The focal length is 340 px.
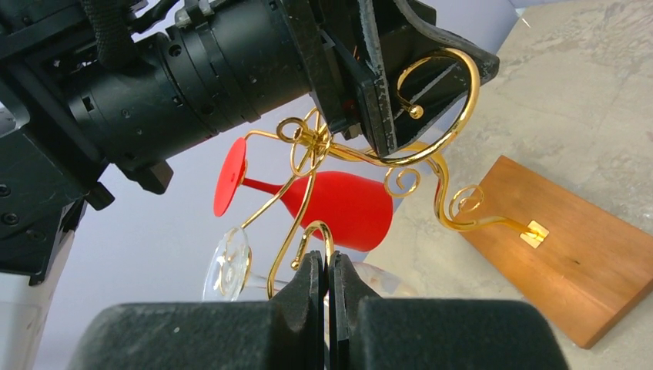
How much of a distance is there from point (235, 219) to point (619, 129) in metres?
0.529

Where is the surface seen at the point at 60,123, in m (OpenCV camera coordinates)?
(-0.118, -0.029, 0.143)

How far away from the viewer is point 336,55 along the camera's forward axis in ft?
0.502

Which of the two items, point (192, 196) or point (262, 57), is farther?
point (192, 196)

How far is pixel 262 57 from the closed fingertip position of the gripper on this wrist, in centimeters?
9.1

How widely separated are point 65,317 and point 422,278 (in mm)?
556

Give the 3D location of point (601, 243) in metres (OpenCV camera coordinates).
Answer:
(0.267, 0.053, 0.328)

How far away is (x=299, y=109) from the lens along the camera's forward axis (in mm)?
526

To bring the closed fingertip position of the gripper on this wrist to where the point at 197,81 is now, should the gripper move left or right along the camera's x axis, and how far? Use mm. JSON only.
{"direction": "left", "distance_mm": 59}

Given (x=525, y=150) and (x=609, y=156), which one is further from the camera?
(x=525, y=150)

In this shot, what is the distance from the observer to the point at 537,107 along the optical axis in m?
0.468

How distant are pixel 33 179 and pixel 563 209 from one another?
447 mm

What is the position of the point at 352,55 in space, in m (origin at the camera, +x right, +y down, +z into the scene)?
(0.009, -0.062, 0.154)

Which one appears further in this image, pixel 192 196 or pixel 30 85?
pixel 192 196

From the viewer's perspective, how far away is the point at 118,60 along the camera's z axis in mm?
143

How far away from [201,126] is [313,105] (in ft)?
1.261

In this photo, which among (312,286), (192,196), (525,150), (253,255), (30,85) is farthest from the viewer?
(253,255)

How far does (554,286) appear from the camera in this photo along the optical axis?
347mm

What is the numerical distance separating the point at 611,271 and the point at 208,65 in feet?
1.259

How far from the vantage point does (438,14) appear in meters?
0.548

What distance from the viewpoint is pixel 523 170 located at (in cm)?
42.5

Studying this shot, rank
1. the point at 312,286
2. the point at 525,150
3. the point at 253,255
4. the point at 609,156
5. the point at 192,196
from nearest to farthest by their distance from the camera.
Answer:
the point at 312,286
the point at 609,156
the point at 525,150
the point at 192,196
the point at 253,255

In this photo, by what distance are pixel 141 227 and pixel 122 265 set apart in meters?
0.071

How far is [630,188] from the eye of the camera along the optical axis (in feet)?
1.132

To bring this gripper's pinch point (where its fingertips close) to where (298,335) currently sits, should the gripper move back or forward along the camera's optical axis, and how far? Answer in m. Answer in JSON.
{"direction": "back", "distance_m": 0.105}

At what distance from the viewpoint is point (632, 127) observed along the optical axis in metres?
0.366

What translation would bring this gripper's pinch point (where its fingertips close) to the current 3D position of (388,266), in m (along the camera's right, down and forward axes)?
(0.098, 0.106, 0.430)
